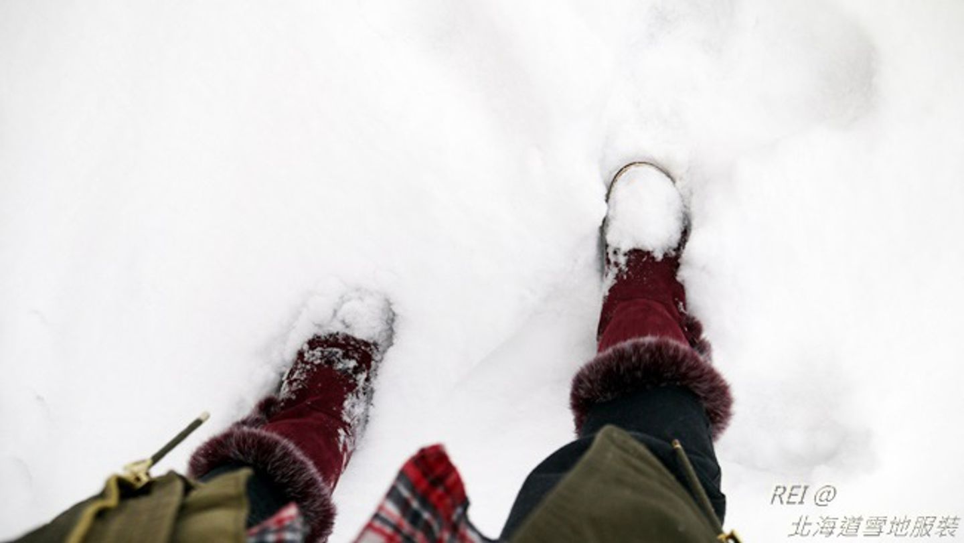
**How far should the jaws open to grab the burgundy suede boot at [647, 303]?
1) 0.022 metres
2) 0.093 metres
3) 0.035 metres
4) 0.057 metres**
2)

**Okay, and how long is the fuzzy fur cuff at [649, 375]?
1) 0.068 metres
2) 0.034 metres
3) 0.017 metres
4) 0.138 metres**
4)

**What's the as-the-crow-flies distance from the fuzzy fur cuff at [649, 375] to the burgundy suede boot at [647, 303]?
1) 0.123 metres
2) 0.083 metres
3) 0.182 metres**
3)

